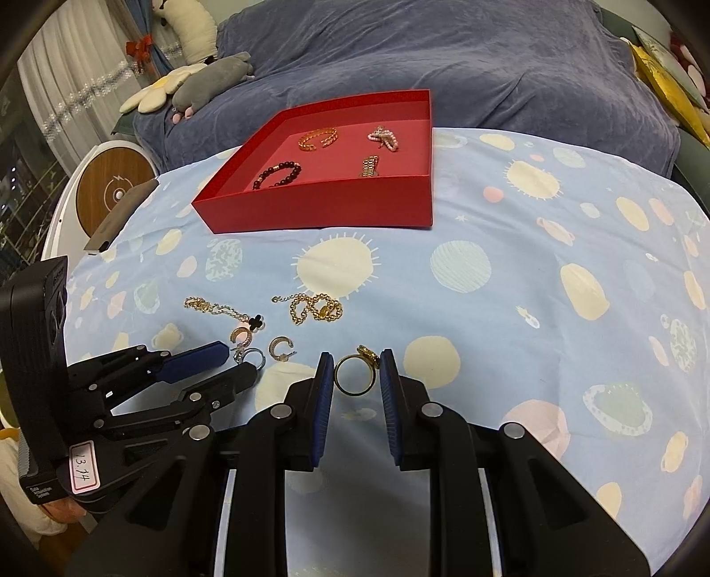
Tell me if the surface at column 336, row 194 is nearer to the camera than 11 centimetres.
(A) No
(B) Yes
(A) No
the surface at column 243, row 369 further from lens than the surface at column 534, row 392
(A) No
(B) Yes
(B) Yes
how far away is the surface at column 495, row 102 from the surface at column 418, row 459
(A) 26.6 centimetres
(B) 46.5 centimetres
(C) 81.4 centimetres
(D) 15.2 centimetres
(C) 81.4 centimetres
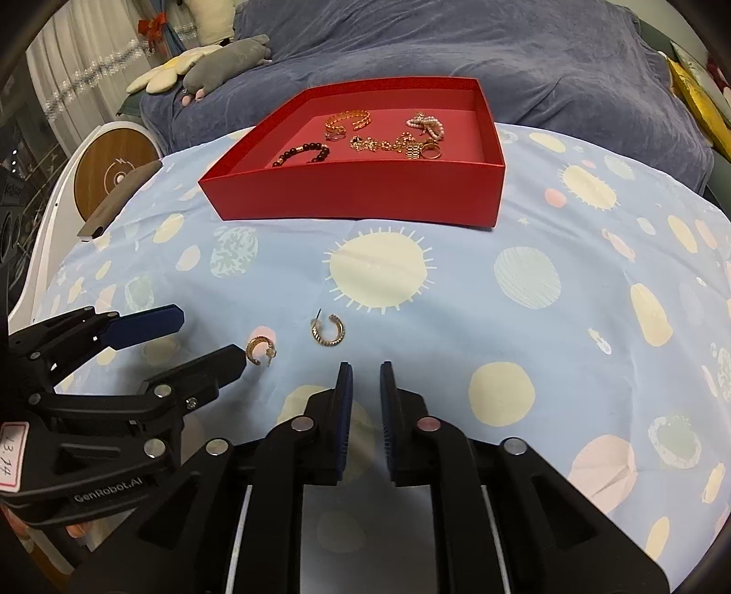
Tell me if the surface at column 589, row 345 is nearer to the camera than 7 centimetres.
(A) Yes
(B) No
(B) No
the surface at column 454, row 114 further from lens than the surface at column 382, row 319
(A) No
(B) Yes
(B) Yes
how far away is the surface at column 589, row 345 from the surface at column 452, row 338
(A) 5.2 centimetres
(B) 8.5 centimetres
(C) 3.2 centimetres
(B) 8.5 centimetres
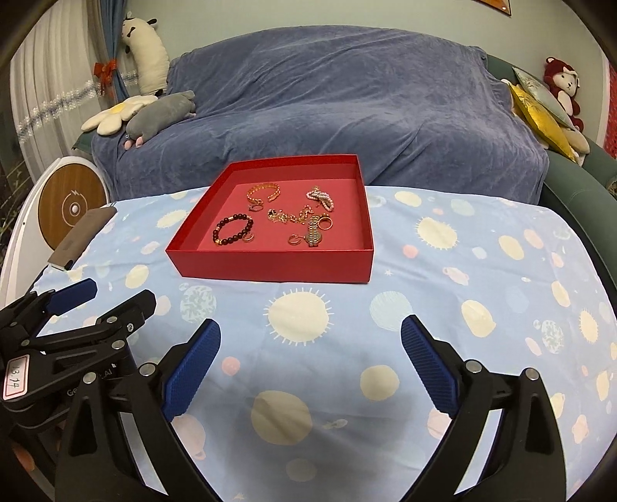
Tell me if the surface at column 461, row 222 is nearer to the camera than 75 centimetres.
(A) Yes
(B) No
(A) Yes
how far away is the surface at column 290, row 306 from the surface at column 420, row 244
(A) 26.9 centimetres
(B) 18.7 centimetres
(C) 12.9 centimetres
(B) 18.7 centimetres
